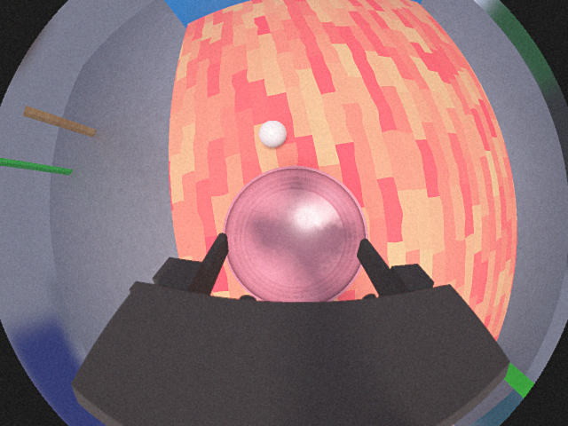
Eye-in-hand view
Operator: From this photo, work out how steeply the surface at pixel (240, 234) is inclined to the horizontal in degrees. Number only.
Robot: 26
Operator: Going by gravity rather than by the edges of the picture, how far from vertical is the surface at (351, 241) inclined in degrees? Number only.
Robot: 62
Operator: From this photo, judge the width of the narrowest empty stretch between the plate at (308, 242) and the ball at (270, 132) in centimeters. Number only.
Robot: 3
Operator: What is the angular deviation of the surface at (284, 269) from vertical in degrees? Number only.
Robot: 90
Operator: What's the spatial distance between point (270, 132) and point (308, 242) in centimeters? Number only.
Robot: 13
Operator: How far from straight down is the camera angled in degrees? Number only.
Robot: 8
